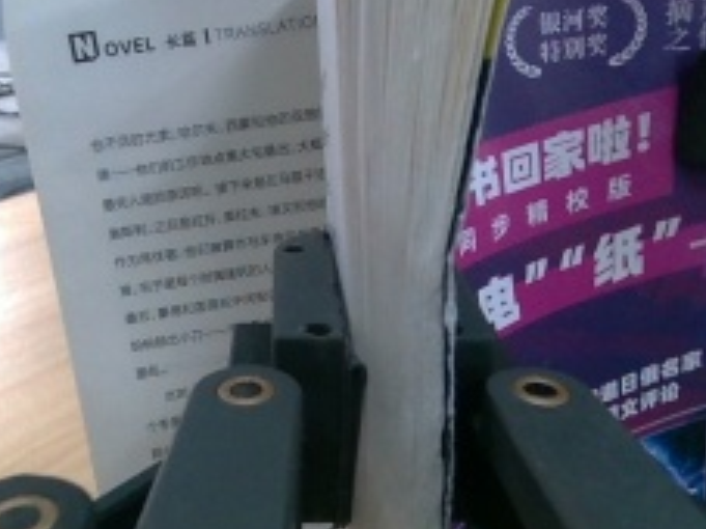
**Question:** How far away does pixel <206, 284> sit from the point where this was shot in centimetres? No need to be exact.
**Answer:** Somewhere near 15 centimetres.

**Question:** I need the actual distance from pixel <480, 390> to pixel <197, 222>, not the on-screen one. Measure in centimetres. No need to be exact.
**Answer:** I get 9 centimetres.

**Question:** Which of the two, pixel <449, 387> or pixel <17, 309>, is further from the camera?
**Answer:** My answer is pixel <17, 309>.

**Question:** As seen in the photo, which lies farther from the camera: pixel <654, 234> or pixel <415, 73>?
**Answer:** I'd go with pixel <654, 234>.

**Question:** From the camera, how far is pixel <480, 390> in centimetres? No need to be exact.
**Answer:** 8 centimetres, roughly.

**Question:** Give an estimate of the distance between pixel <206, 284> and pixel <415, 73>. Measure in centimetres. No need to be exact.
**Answer:** It comes to 9 centimetres.

